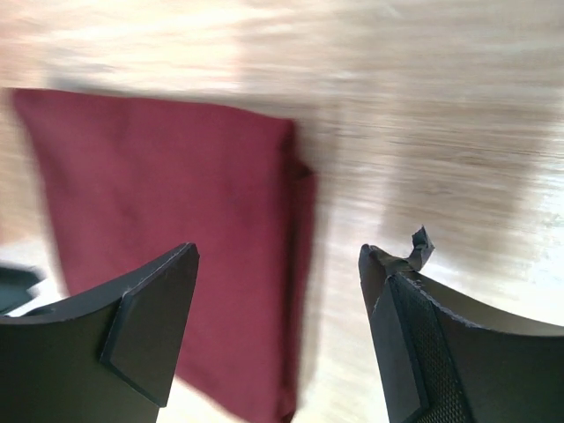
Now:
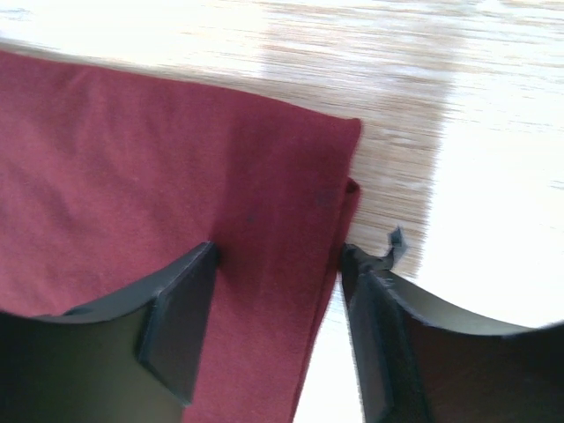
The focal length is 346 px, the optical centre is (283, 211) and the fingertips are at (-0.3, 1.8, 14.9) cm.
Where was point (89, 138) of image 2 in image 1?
[138, 150]
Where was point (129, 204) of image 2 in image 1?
[160, 194]
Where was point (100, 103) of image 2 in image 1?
[144, 124]
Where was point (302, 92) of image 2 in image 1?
[268, 101]
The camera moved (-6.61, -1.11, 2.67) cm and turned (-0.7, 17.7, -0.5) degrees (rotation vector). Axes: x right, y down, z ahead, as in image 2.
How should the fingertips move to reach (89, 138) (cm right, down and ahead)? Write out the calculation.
Match in image 1: (138, 150)
Lens distortion: small
Without the rotation = (138, 150) rotated by (0.7, -17.7, 0.5) degrees = (-12, 130)
Shift in x = -12 - 89 = -101 px
Pixels from centre = -12 - 283 = -295 px
Depth = (focal length * move right - pixels from centre * move ahead) / shift = (346 * (-6.61) - (-295) * 2.67) / (-101) = (-2287.06 - (-787.65)) / (-101) = -1499.41 / (-101) = 14.8 cm
Right of the camera = (x - centre x) * depth / focal length = (89 - 283) * 14.8 / 346 = -8.3 cm
Down from the camera = (y - centre y) * depth / focal length = (138 - 211) * 14.8 / 346 = -3.1 cm
Offset = (right, down, depth) - fingertips = (-8.3, -3.1, 14.8) - (-0.3, 1.8, 14.9) = (-8.0, -4.9, -0.1) cm
Would the fingertips close on that exact spot? no
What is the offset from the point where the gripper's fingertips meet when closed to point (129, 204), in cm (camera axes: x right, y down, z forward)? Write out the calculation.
Match in image 1: (160, 194)
Lens distortion: small
Without the rotation = (160, 194) rotated by (0.7, -17.7, 0.5) degrees = (20, 184)
Shift in x = 20 - 129 = -109 px
Pixels from centre = 20 - 283 = -263 px
Depth = (focal length * move right - pixels from centre * move ahead) / shift = (346 * (-6.61) - (-263) * 2.67) / (-109) = (-2287.06 - (-702.21)) / (-109) = -1584.85 / (-109) = 14.5 cm
Right of the camera = (x - centre x) * depth / focal length = (129 - 283) * 14.5 / 346 = -6.5 cm
Down from the camera = (y - centre y) * depth / focal length = (204 - 211) * 14.5 / 346 = -0.3 cm
Offset = (right, down, depth) - fingertips = (-6.5, -0.3, 14.5) - (-0.3, 1.8, 14.9) = (-6.2, -2.1, -0.4) cm
Would the fingertips close on that exact spot? no
